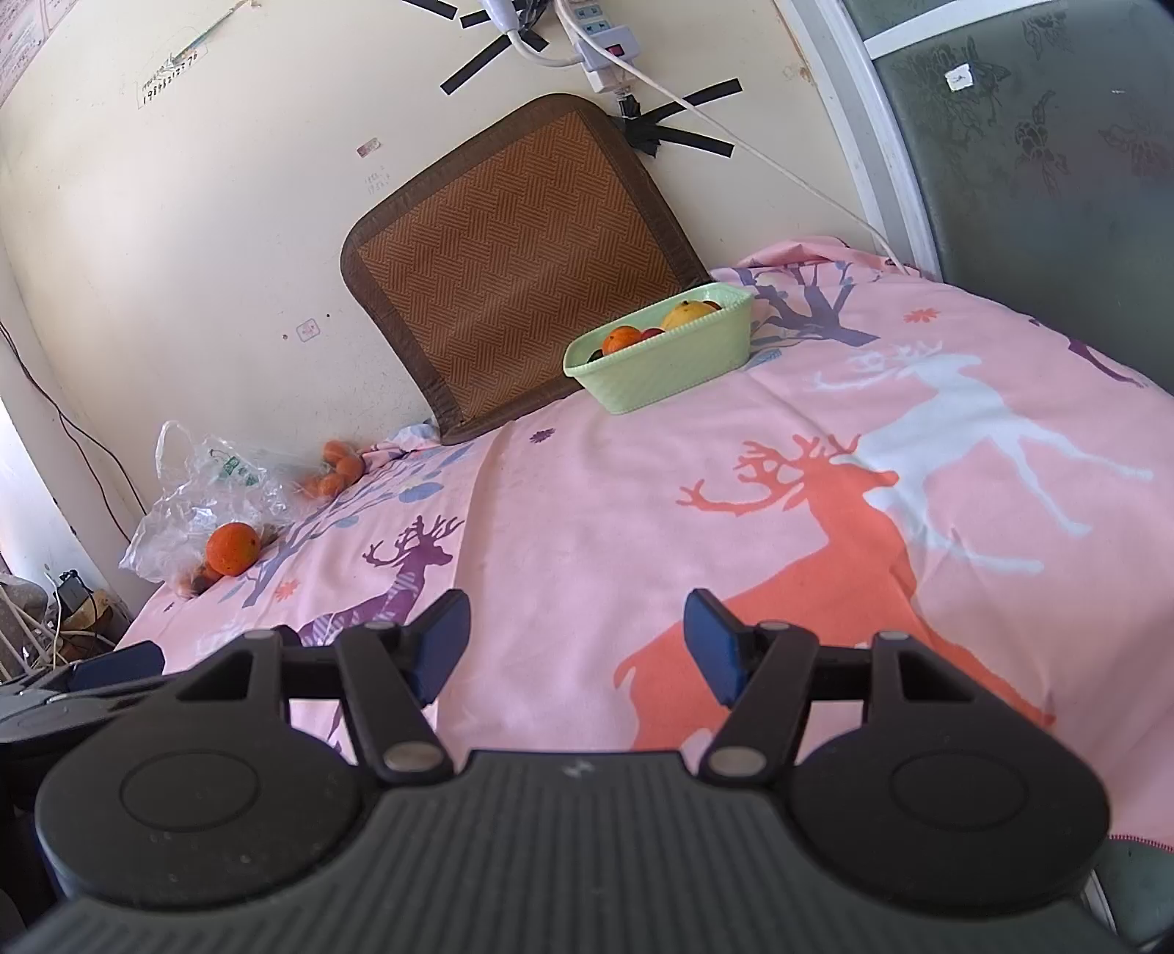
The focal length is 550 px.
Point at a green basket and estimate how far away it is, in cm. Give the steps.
Location: (661, 371)
Edge pixels: (579, 384), (752, 313)
Size in pixels = √((752 − 579)² + (384 − 313)²) = 187 px
Real size ≈ 15.5 cm
Depth = focal length × real size / size in pixels = 550 × 15.5 / 187 = 45.6 cm
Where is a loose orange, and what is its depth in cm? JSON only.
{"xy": [232, 549], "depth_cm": 55.6}
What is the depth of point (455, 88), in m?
0.54
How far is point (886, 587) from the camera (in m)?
0.19
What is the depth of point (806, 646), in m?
0.09
